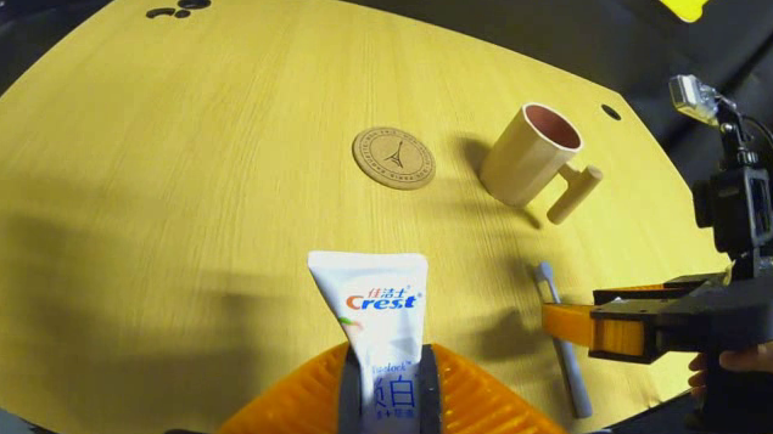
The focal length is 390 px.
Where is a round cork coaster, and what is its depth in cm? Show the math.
Position in the image: (393, 159)
Opposite edges: (356, 138), (432, 176)
Size in the image = √((432 - 356)² + (176 - 138)²) = 85 px
Physical size ≈ 9.1 cm
Depth = focal length × physical size / size in the image = 390 × 9.1 / 85 = 41.8 cm
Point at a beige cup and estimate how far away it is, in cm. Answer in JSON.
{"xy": [535, 150], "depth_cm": 36.6}
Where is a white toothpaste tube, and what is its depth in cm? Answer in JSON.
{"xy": [373, 283], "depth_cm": 11.8}
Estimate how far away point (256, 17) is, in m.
0.513
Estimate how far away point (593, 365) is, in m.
0.297
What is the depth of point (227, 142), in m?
0.334
